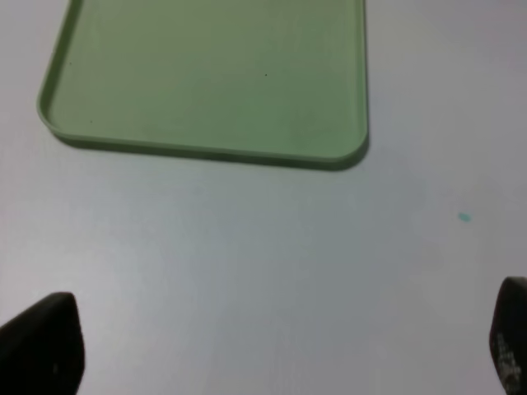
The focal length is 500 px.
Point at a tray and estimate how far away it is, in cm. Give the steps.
Location: (215, 74)
Edge pixels: (44, 85), (366, 85)
Apparent size = 366 − 44 = 322 px
Actual size ≈ 27.5 cm
Depth = focal length × actual size / apparent size = 500 × 27.5 / 322 = 42.7 cm
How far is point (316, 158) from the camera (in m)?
0.405
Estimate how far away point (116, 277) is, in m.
0.356
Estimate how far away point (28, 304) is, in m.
0.344
